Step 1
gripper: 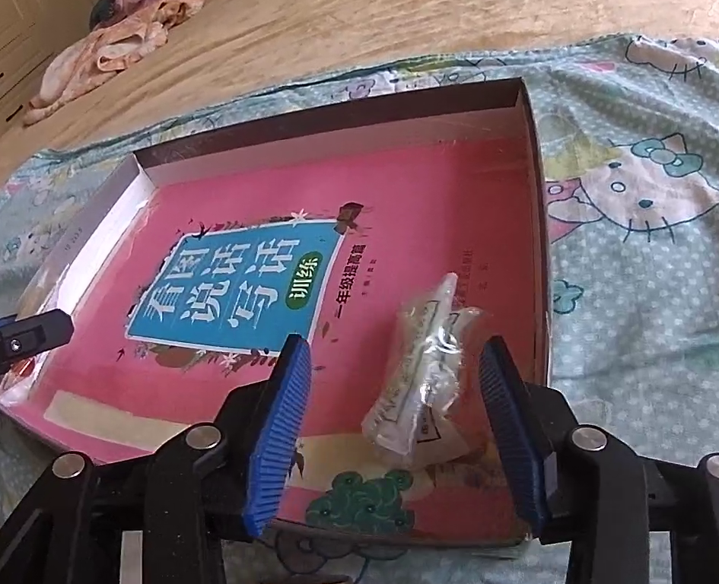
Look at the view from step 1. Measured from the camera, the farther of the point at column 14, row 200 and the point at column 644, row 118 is the point at column 14, row 200.
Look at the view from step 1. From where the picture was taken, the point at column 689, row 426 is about 12.3 cm away.
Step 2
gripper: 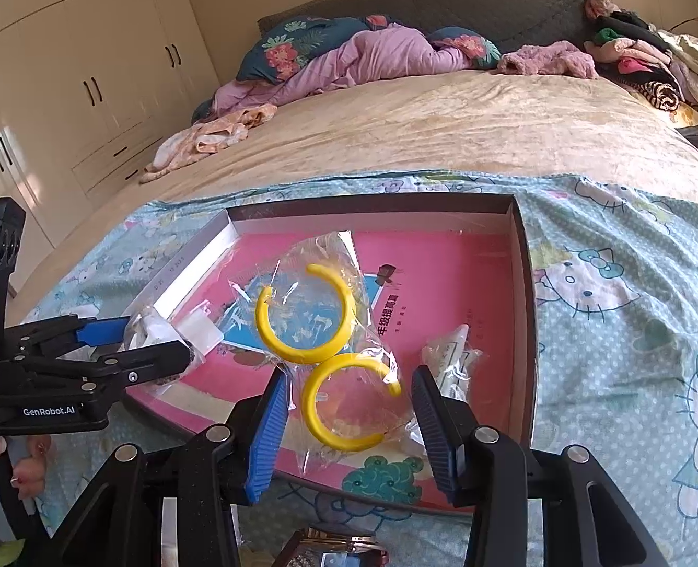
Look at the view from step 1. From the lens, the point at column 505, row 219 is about 21.2 cm away.
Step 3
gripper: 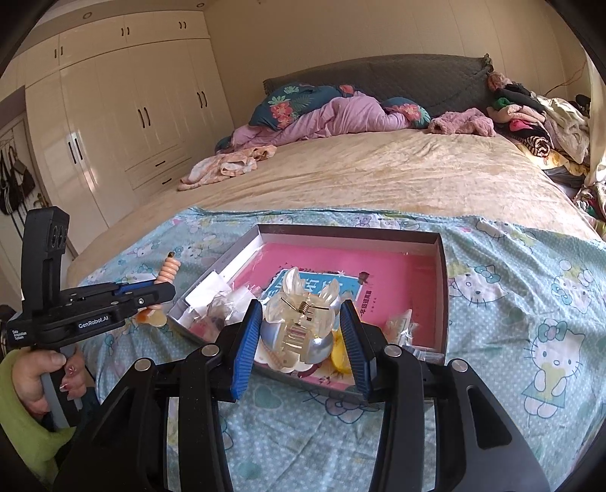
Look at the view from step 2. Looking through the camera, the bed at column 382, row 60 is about 110.6 cm away.
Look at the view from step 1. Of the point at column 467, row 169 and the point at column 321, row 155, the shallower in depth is the point at column 467, row 169.
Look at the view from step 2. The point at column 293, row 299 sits 12.9 cm from the camera.
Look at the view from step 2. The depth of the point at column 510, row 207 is 22.8 cm.
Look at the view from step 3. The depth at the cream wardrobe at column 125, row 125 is 146.9 cm.
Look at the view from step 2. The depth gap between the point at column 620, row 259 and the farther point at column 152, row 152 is 177.6 cm.
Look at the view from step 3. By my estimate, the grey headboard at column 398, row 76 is 136.0 cm from the camera.
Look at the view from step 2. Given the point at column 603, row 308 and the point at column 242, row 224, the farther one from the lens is the point at column 242, row 224.
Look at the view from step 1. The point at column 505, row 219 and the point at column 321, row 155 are 13.5 cm apart.
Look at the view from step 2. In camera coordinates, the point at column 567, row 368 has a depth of 14.8 cm.
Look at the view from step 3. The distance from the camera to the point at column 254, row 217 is 52.6 cm.
